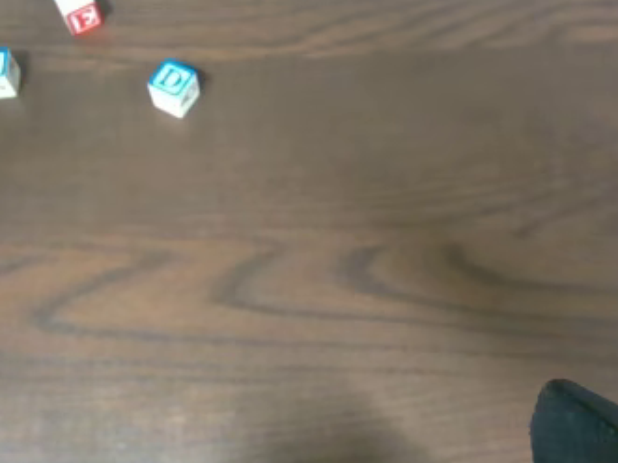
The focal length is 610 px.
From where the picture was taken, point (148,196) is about 0.471 m away.
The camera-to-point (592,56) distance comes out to 0.537 m.
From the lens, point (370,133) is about 0.500 m away.
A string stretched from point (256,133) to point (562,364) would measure 0.279 m.
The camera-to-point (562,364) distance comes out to 0.436 m.
